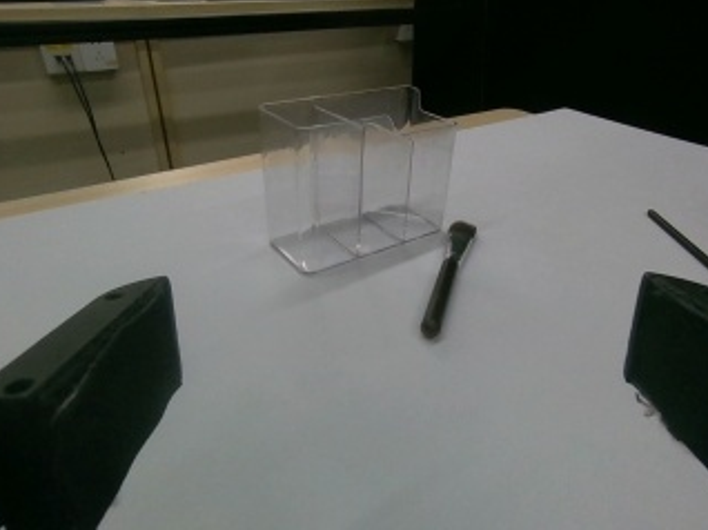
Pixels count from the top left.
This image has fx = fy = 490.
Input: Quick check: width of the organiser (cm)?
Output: 13.4
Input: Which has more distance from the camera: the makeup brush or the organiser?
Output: makeup brush
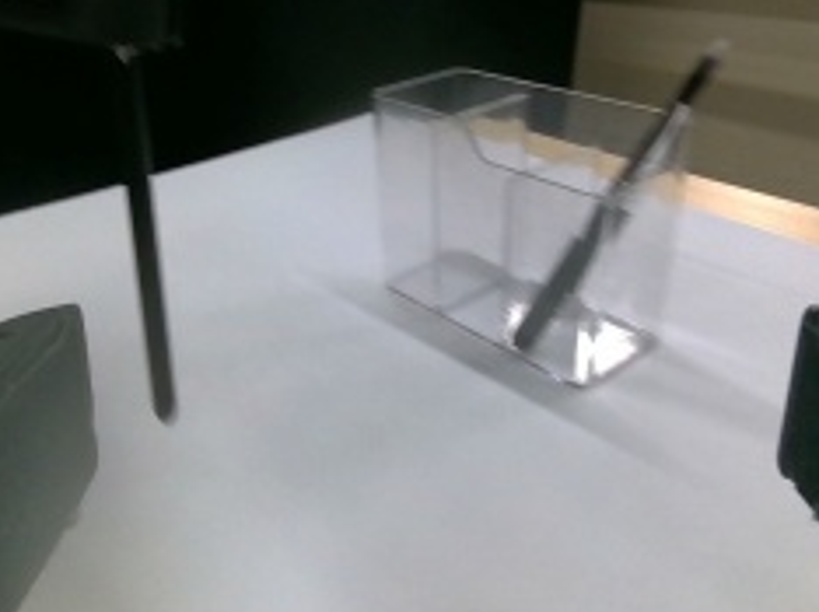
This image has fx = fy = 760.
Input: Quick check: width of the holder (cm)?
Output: 12.8
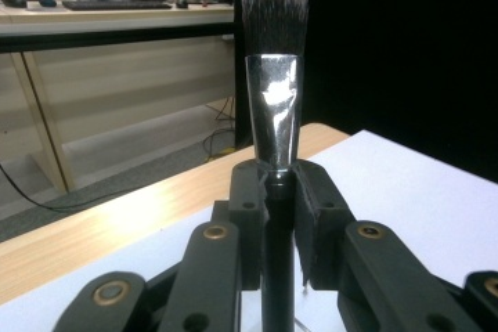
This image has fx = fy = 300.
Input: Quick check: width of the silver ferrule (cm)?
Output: 1.4
